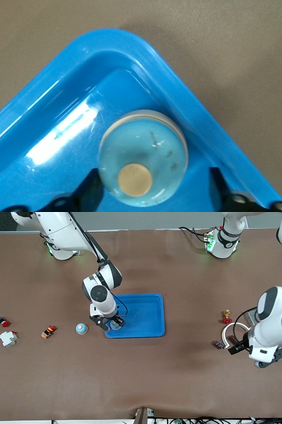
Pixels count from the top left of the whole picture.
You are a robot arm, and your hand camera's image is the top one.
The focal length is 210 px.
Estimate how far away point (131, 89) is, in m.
0.15
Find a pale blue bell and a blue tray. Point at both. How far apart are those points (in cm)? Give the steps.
Pale blue bell: at (142, 162), depth ≈ 12.1 cm
Blue tray: at (173, 96), depth ≈ 12.4 cm
Gap in the image plane ≈ 4.2 cm
Depth gap = 12.4 − 12.1 = 0.3 cm
Distance = √(gap in the image plane² + depth gap²) = √(4.2² + 0.3²) = 4.2 cm
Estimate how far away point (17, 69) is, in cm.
15.8
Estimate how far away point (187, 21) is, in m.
0.15
